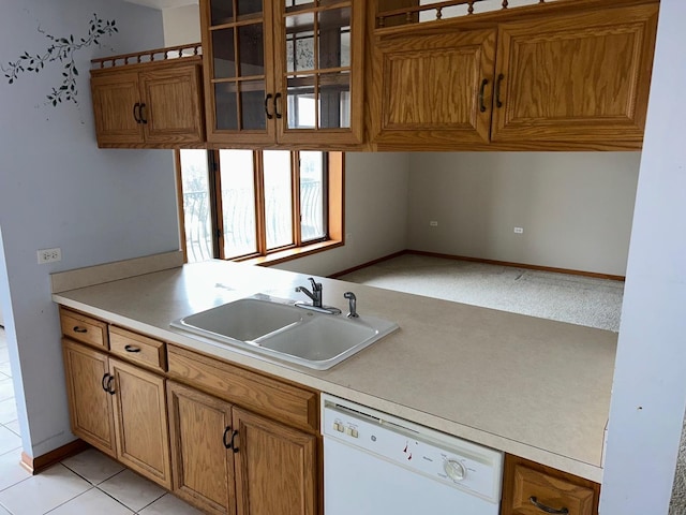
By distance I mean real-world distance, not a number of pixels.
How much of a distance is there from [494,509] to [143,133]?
2.17 metres

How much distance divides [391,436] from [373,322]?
63 cm

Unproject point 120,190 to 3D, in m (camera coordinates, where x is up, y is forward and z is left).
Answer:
(0.38, 2.72, 1.25)

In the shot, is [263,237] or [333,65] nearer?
[333,65]

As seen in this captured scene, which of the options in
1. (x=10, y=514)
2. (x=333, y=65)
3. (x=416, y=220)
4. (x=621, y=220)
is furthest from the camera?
(x=416, y=220)

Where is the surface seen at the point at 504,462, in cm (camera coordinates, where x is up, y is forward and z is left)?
(-54, 126, -42)

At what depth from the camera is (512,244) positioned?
23.6 ft

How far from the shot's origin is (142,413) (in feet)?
7.23

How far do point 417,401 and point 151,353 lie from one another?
1235 mm

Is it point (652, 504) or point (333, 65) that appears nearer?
point (652, 504)

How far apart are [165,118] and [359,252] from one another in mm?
4805

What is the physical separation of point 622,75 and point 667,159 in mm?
545

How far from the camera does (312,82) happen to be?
1.82m

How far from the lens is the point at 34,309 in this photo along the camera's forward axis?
2.45m

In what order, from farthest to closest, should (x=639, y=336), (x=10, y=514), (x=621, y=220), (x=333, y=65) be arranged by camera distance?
(x=621, y=220) → (x=10, y=514) → (x=333, y=65) → (x=639, y=336)

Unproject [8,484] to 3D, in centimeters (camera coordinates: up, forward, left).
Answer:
(-115, 246, 171)

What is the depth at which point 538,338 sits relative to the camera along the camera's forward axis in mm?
1853

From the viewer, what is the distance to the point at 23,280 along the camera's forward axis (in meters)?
2.38

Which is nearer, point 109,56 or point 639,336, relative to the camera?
point 639,336

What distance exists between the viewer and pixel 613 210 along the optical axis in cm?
639

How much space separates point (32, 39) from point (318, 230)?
168 inches

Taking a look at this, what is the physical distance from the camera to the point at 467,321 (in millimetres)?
2039

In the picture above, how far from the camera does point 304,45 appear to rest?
1.81m
